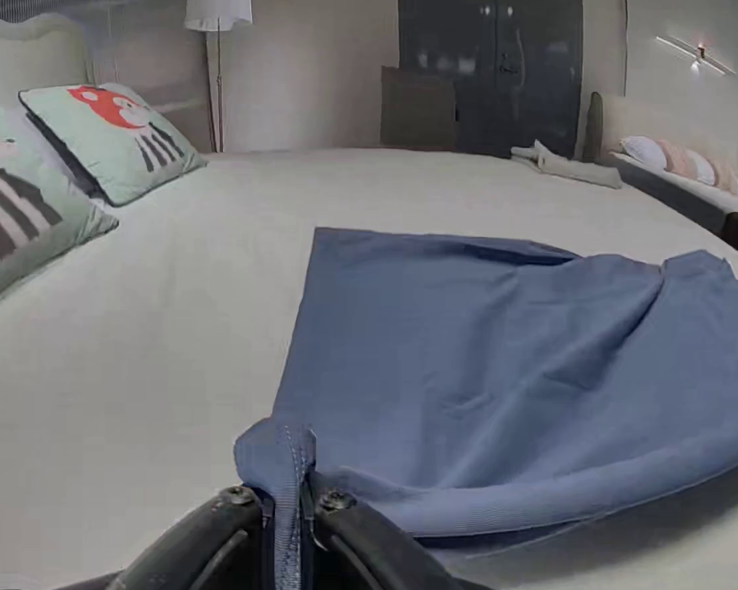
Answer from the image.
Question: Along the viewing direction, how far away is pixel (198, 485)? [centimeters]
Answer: 17.8

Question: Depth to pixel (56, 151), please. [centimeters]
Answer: 63.2

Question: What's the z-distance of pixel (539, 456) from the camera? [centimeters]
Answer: 18.8

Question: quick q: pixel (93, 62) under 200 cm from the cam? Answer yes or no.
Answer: Yes.

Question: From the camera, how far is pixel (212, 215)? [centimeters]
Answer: 58.8

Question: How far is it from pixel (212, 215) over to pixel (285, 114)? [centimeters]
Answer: 222.5

